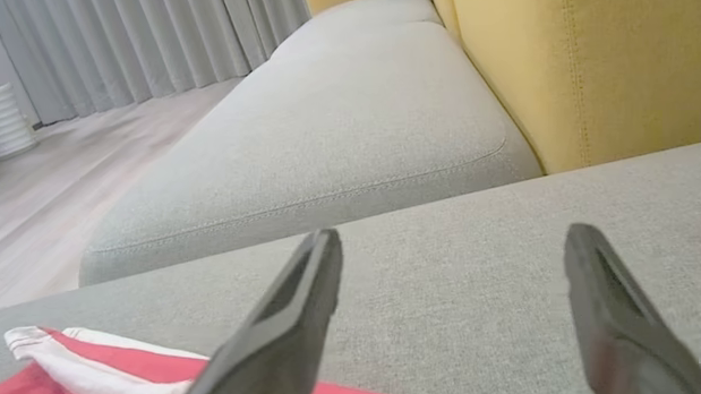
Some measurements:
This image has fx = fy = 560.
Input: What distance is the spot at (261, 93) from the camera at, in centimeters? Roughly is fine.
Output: 114 cm
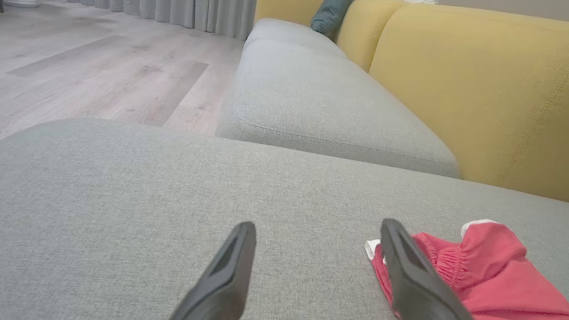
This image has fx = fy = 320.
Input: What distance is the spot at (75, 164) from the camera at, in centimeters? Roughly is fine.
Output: 34 cm
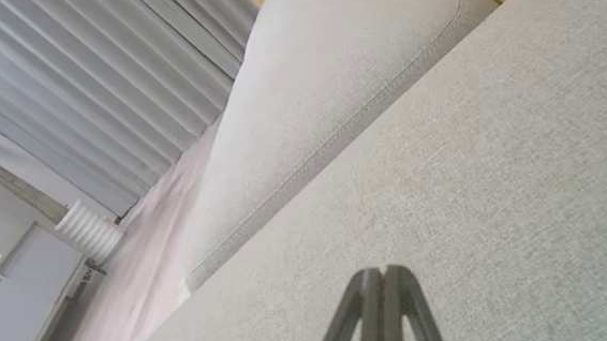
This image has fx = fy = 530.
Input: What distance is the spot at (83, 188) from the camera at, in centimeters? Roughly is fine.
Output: 438 cm
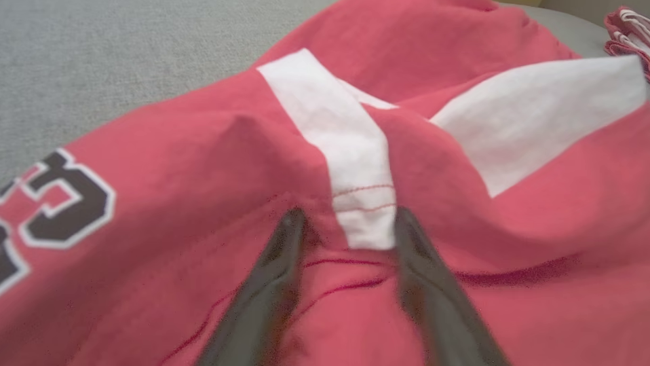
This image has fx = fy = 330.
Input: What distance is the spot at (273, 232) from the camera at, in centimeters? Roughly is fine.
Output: 9 cm
